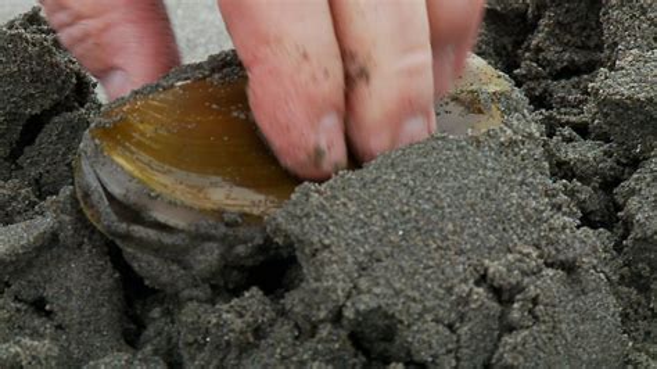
Please tell me the depth of the razor clam as seen from the camera. Measure in cm.
38.9
Please tell me the depth of the point at (419, 174) as seen from the camera. Measure in cm.
38.2
Please tell me the depth of the point at (58, 14) as seen from the camera. Measure in cm.
46.2
Please tell me the depth of the point at (650, 271) as seen from the camera. Measure in cm.
41.0
